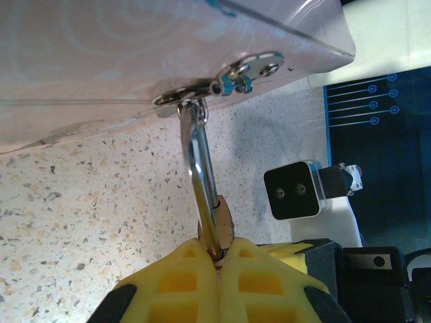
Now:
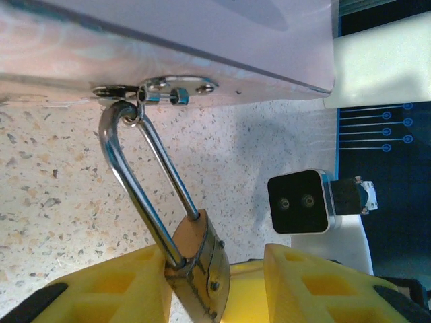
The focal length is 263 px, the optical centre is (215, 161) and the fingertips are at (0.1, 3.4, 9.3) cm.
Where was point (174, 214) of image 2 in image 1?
[170, 200]
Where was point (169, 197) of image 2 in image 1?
[163, 184]
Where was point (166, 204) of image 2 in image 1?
[161, 191]
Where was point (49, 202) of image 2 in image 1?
[51, 196]
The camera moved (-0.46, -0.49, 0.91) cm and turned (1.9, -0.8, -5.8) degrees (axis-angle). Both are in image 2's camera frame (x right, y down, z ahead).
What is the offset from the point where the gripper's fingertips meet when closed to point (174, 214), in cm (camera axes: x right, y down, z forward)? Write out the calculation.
In image 1: (170, 200)
Lens distortion: small
Corrected for the turn = (170, 200) rotated by (-1.9, 0.8, 5.8) degrees = (169, 204)
Shift in y = 204 - 214 = -10 px
Pixels from centre = 204 - 161 = 43 px
Depth = (focal length * move down - pixels from centre * move ahead) / shift = (263 * (-0.49) - 43 * 0.91) / (-10) = (-128.87 - 39.13) / (-10) = -168 / (-10) = 16.8 cm
Right of the camera = (x - centre x) * depth / focal length = (174 - 215) * 16.8 / 263 = -2.6 cm
Down from the camera = (y - centre y) * depth / focal length = (214 - 161) * 16.8 / 263 = 3.4 cm
Offset = (right, down, depth) - fingertips = (-2.6, 3.4, 16.8) - (0.1, 3.4, 9.3) = (-2.7, 0.0, 7.5) cm
Would closing now pinch that exact spot? no
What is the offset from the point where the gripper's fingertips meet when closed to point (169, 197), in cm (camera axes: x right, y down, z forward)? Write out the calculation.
In image 1: (163, 184)
Lens distortion: small
Corrected for the turn = (163, 184) rotated by (-1.9, 0.8, 5.8) degrees = (164, 188)
Shift in y = 188 - 197 = -9 px, too small to triangulate
Depth by eye ≈ 16.3 cm
Right of the camera = (x - centre x) * depth / focal length = (169 - 215) * 16.3 / 263 = -2.9 cm
Down from the camera = (y - centre y) * depth / focal length = (197 - 161) * 16.3 / 263 = 2.2 cm
Offset = (right, down, depth) - fingertips = (-2.9, 2.2, 16.3) - (0.1, 3.4, 9.3) = (-3.0, -1.2, 7.0) cm
Would closing now pinch that exact spot? no
